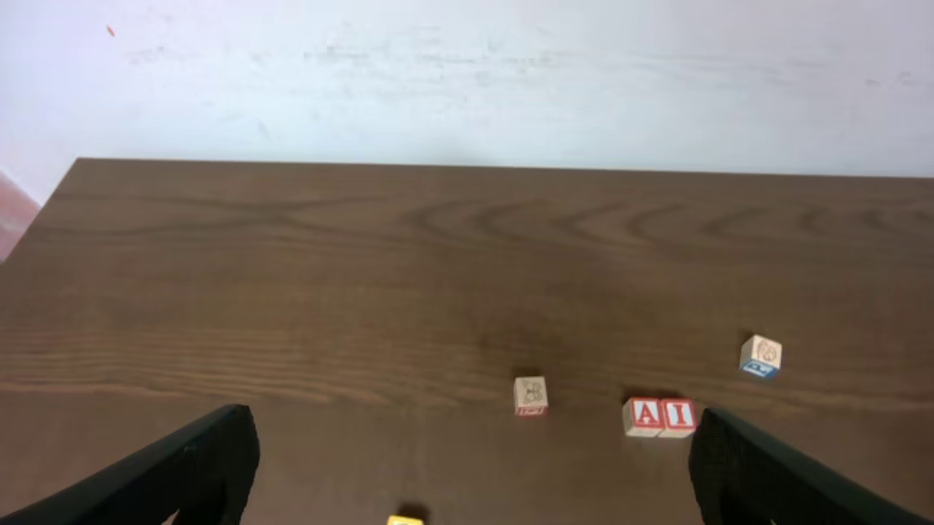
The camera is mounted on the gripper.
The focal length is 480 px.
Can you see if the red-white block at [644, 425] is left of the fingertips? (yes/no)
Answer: no
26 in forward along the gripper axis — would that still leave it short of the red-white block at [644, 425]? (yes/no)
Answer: no
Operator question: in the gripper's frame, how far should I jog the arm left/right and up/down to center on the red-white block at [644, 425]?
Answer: 6.7 in to the right and 10.8 in down
